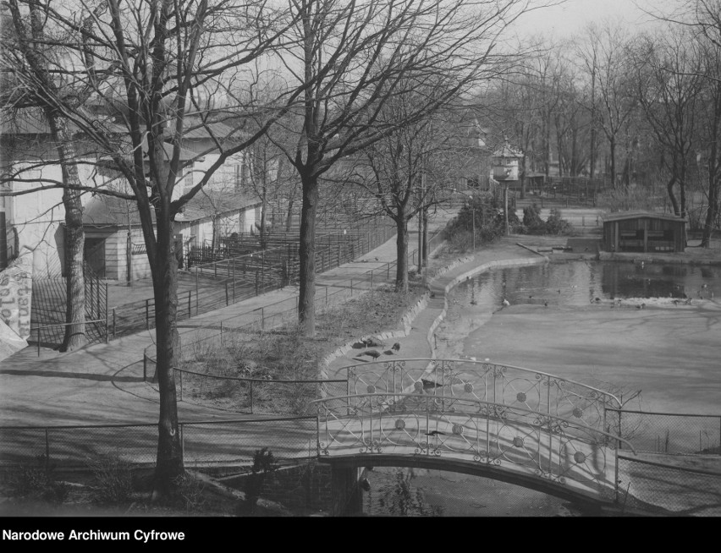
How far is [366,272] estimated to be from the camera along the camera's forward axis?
3884cm

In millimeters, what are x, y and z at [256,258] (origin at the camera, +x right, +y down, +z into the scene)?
(-4800, -842, 36250)

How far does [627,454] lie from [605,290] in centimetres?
2619

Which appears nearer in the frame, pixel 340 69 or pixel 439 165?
pixel 340 69

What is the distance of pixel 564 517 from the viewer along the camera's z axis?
11297 mm

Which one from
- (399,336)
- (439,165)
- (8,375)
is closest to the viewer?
(8,375)

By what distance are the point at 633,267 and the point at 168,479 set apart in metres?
39.8

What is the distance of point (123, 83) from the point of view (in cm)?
1364

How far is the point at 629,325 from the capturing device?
29.5 m

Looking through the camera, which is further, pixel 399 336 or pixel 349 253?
pixel 349 253

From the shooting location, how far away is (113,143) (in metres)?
12.6

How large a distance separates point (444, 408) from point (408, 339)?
444 inches

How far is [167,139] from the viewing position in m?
14.8

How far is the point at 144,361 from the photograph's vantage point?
18094mm

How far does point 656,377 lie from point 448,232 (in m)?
33.9

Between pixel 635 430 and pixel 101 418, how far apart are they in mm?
10901

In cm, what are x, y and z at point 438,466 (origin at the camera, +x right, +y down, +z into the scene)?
(121, 294, 1212)

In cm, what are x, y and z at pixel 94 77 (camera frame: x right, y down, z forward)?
(-411, -308, 1210)

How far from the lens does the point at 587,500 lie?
11445mm

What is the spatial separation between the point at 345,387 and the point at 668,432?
697cm

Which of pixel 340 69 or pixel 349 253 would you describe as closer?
pixel 340 69

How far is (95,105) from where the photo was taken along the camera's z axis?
687 inches

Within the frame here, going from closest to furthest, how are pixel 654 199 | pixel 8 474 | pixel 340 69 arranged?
pixel 8 474 → pixel 340 69 → pixel 654 199
